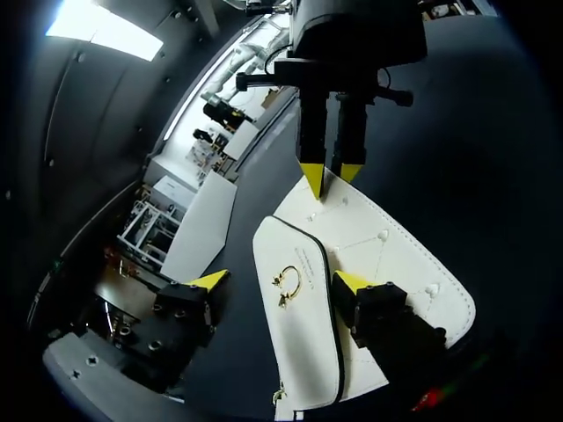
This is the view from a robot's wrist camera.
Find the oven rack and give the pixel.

The camera can't see the oven rack from here.

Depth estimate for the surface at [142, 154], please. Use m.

4.58 metres.

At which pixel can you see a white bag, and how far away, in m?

[299, 333], 0.11 metres

